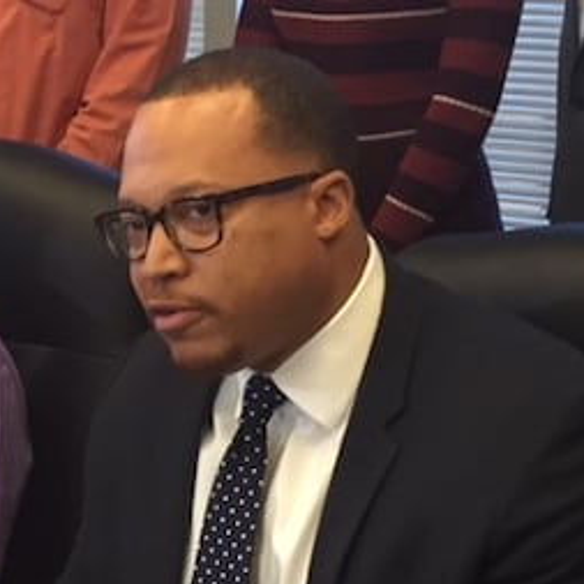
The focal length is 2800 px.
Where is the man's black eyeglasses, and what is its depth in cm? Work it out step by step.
Pixel: (183, 218)
Edge pixels: (105, 241), (322, 174)
Size in pixels = √((322 − 105)² + (241 − 174)²) = 227 px
True size ≈ 16.7 cm
Distance from the camera = focal length × true size ÷ size in pixels = 2800 × 16.7 ÷ 227 = 206.0 cm
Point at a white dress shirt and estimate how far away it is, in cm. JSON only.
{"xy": [280, 580], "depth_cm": 207.4}
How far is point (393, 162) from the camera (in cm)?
277.9
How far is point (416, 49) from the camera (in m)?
2.74
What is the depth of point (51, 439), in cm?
254.9
